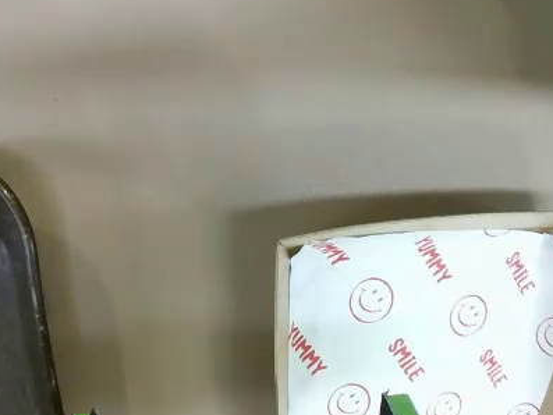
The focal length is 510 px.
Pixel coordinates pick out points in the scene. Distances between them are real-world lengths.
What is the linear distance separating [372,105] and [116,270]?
110 mm

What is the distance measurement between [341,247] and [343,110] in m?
0.049

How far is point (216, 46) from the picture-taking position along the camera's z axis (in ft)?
0.558

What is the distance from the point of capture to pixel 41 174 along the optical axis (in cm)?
16.4

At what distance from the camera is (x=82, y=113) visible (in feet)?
0.541

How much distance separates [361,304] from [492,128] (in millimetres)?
88

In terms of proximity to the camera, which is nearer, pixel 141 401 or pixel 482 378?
pixel 141 401

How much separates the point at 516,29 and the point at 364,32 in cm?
6.9

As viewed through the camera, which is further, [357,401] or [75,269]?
[357,401]

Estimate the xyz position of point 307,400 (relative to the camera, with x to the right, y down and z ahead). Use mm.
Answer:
(12, 75, 187)

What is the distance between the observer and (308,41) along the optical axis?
0.574 feet

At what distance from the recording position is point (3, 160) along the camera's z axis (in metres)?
0.162

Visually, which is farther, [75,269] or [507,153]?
[507,153]

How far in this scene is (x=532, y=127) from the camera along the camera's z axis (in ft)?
0.631

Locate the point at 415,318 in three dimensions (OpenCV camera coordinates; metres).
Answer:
(0.055, 0.043, 0.191)

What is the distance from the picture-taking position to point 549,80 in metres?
0.192

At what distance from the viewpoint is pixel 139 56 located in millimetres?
166

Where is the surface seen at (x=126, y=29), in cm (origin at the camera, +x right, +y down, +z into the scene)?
(-5.2, -6.3, 16.5)

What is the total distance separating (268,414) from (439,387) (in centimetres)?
7.3

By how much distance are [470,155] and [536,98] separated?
4.3 cm

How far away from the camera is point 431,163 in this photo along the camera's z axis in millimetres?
186
